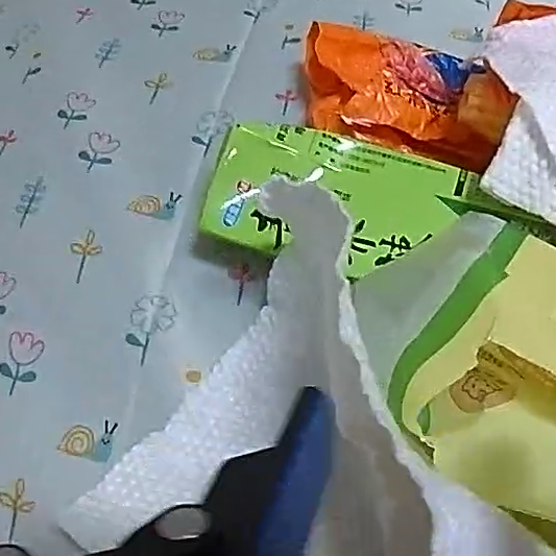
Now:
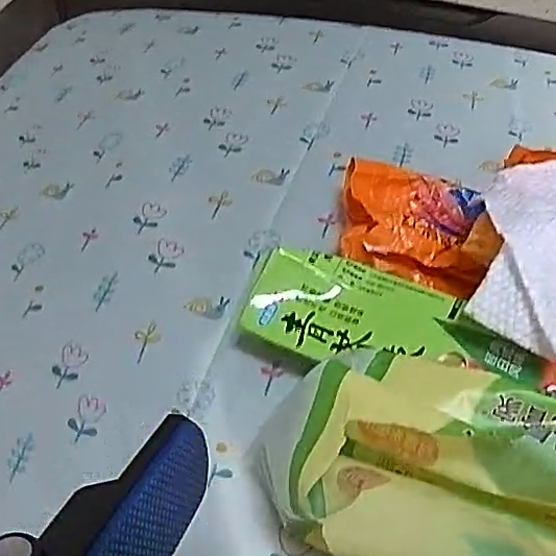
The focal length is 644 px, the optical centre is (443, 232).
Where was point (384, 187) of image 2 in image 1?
[353, 53]
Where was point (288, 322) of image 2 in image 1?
[259, 219]
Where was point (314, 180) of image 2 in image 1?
[266, 54]
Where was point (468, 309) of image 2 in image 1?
[484, 182]
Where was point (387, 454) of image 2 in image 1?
moved
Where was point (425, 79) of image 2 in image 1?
out of view
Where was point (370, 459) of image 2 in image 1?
moved
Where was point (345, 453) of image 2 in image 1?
moved
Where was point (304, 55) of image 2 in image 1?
out of view
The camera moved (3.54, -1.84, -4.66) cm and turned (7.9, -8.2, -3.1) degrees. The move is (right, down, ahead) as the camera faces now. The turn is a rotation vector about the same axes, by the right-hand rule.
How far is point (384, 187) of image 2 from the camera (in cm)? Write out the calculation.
In image 1: (353, 53)
Lens distortion: too large to triangulate
Depth ≈ 33.4 cm
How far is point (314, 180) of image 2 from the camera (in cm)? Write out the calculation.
In image 1: (266, 54)
Lens distortion: too large to triangulate
Depth ≈ 36.9 cm
